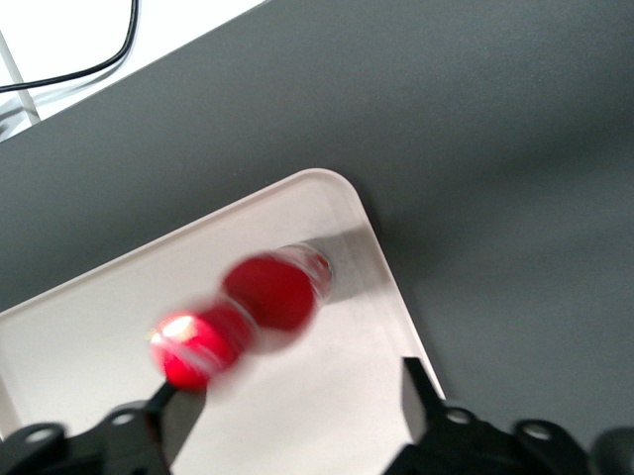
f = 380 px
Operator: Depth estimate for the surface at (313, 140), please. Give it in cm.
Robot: 28.7 cm
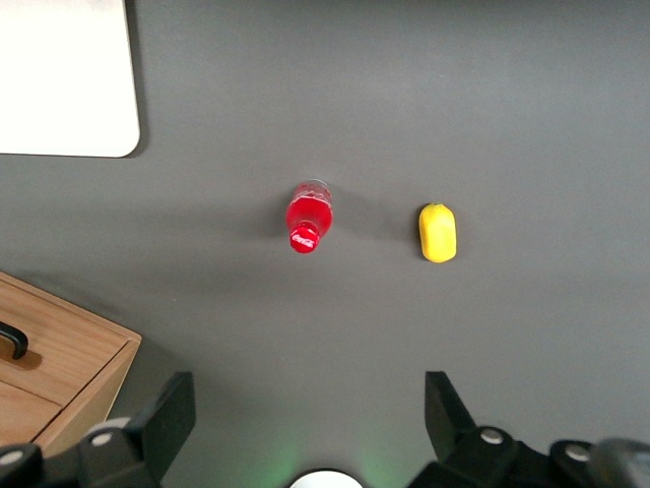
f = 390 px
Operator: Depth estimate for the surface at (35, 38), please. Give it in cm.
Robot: 47.0 cm
